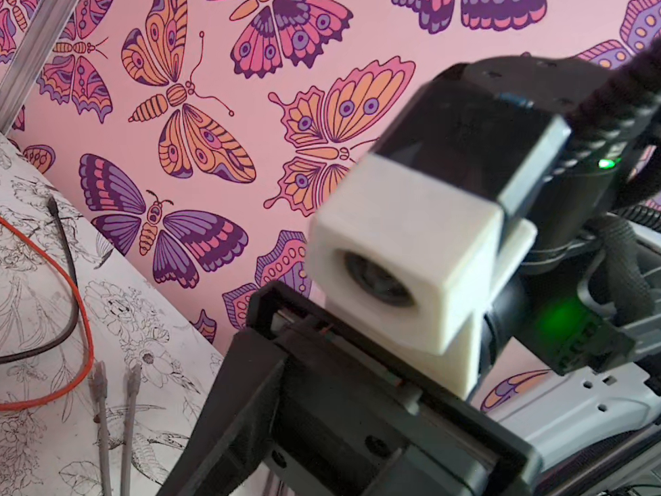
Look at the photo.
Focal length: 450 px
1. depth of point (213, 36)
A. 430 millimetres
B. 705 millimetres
B.
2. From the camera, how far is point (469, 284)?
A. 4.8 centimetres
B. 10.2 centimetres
B.
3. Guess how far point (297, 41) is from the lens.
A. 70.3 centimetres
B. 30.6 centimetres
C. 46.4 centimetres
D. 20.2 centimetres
A.
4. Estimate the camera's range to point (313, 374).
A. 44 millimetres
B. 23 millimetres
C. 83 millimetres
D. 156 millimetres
D.
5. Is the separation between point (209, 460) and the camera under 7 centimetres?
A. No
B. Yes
A.
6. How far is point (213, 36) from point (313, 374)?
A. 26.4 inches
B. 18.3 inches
A.
